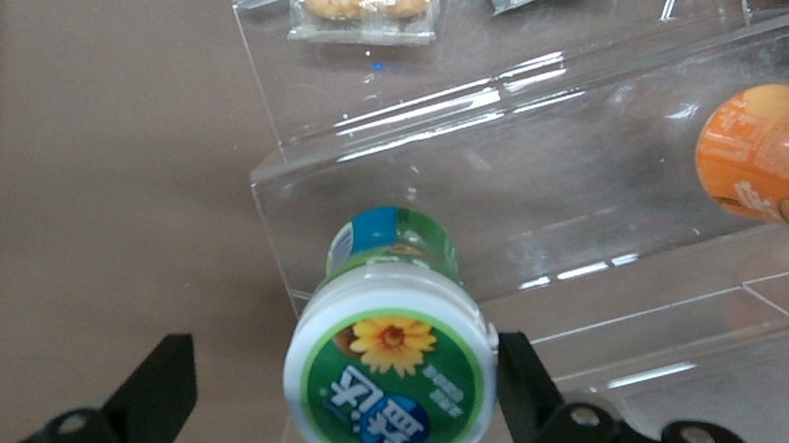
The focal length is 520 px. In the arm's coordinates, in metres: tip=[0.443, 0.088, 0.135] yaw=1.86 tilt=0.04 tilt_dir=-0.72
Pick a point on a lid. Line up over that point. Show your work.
Lid: at (391, 388)
Where the gripper would land: (351, 338)
Error right in the image ≈ 0.012 m
Error up in the image ≈ -0.001 m
Image right, in the arm's axes = (cos(yaw), sin(yaw)) = (cos(1.86), sin(1.86)) = (-0.285, 0.958)
Image up, in the arm's axes = (-sin(yaw), cos(yaw)) = (-0.958, -0.285)
Move = error right × image right + error up × image up = 0.012 × (-0.285, 0.958) + (-0.001) × (-0.958, -0.285) = (-0.002, 0.012) m
Goal = tip + move = (0.443, 0.088) + (-0.002, 0.012) = (0.441, 0.100) m
Length of the move = √((-0.002)² + 0.012²) = 0.012 m
Lined up before the move (within 0.02 m)? 0.012 < 0.02, so yes
